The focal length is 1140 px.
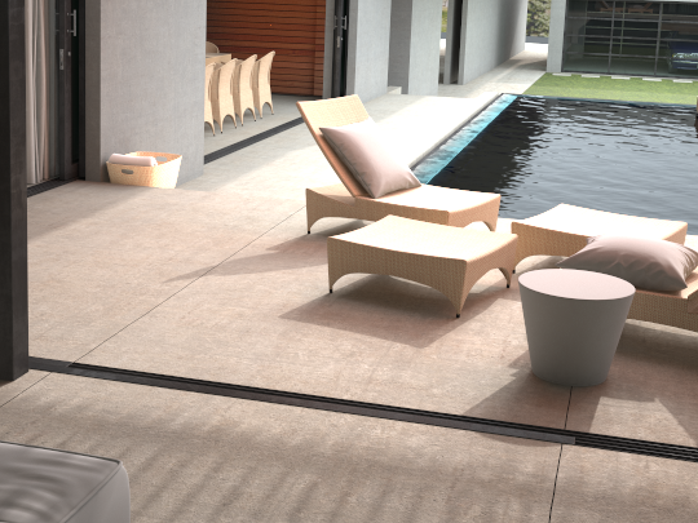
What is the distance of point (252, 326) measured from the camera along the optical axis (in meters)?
5.34

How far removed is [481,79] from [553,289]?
24877 millimetres

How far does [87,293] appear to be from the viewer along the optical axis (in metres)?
5.72

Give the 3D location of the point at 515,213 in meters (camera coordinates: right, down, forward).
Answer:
(1.39, -0.40, 9.61)

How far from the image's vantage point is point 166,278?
6067 mm

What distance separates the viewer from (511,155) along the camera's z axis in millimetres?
12656

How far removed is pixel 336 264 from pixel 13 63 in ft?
7.22

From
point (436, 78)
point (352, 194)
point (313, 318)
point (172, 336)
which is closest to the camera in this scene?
point (172, 336)

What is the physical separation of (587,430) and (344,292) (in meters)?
1.93

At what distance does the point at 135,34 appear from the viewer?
890 centimetres

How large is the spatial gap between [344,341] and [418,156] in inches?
288

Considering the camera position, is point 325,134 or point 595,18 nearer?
point 325,134

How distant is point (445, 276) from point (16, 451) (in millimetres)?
3031

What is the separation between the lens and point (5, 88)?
4.17 metres

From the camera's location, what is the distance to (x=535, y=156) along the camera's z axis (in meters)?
12.7

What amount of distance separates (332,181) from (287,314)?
5234 mm

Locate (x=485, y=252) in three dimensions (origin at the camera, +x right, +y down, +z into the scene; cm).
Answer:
(68, -5, 575)

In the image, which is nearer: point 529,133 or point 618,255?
point 618,255

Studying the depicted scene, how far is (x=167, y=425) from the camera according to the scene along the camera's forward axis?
13.5 feet

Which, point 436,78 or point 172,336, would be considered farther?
point 436,78

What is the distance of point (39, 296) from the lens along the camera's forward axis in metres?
5.64

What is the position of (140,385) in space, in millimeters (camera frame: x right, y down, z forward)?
(-816, 483, 4479)

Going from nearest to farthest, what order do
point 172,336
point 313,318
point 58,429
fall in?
point 58,429, point 172,336, point 313,318
